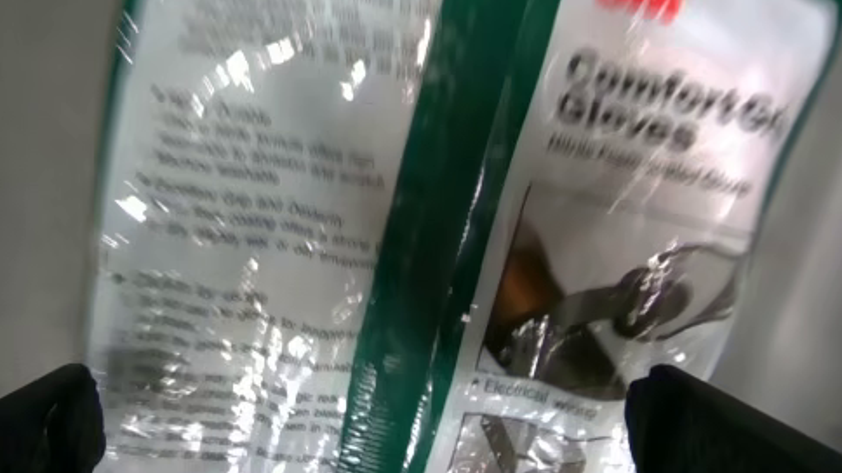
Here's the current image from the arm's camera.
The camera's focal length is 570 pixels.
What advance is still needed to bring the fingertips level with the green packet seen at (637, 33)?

46 mm

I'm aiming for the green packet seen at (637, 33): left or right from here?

right

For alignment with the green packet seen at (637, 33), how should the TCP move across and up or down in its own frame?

right 54 mm, up 51 mm

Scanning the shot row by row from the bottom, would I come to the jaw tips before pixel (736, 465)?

no

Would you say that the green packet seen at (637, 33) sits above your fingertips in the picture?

yes

